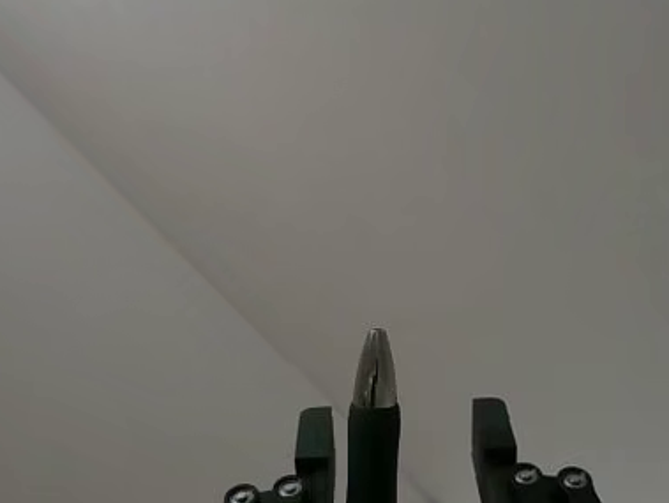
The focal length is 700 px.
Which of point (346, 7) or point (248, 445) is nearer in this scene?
point (346, 7)

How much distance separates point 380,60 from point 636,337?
207 millimetres

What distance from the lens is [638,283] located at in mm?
342

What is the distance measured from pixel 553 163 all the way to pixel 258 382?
2.018 feet

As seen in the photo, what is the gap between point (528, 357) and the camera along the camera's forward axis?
47.4 centimetres

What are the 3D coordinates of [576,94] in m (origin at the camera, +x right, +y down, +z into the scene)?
(0.101, -0.065, 0.280)

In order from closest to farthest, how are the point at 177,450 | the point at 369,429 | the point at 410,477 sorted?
the point at 369,429
the point at 177,450
the point at 410,477

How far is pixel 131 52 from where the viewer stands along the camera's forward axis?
545mm

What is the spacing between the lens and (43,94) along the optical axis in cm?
78.1

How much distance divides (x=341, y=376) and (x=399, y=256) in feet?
1.07

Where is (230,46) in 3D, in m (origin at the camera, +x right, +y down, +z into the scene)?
(-0.065, -0.129, 0.437)

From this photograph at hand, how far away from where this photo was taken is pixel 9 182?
0.82 metres

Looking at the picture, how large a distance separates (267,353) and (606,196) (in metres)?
0.62

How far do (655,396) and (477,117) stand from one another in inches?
8.23

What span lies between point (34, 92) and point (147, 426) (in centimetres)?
39.7

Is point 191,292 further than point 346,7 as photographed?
Yes

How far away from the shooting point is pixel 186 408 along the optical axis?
0.83 metres

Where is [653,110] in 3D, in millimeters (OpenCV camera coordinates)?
(124, -55, 260)

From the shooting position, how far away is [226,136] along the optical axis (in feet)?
1.77

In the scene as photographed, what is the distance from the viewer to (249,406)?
857 mm

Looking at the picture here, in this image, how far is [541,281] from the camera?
399mm

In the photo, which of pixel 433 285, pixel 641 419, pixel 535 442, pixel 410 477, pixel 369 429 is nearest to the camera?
pixel 369 429

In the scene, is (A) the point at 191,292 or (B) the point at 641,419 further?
(A) the point at 191,292
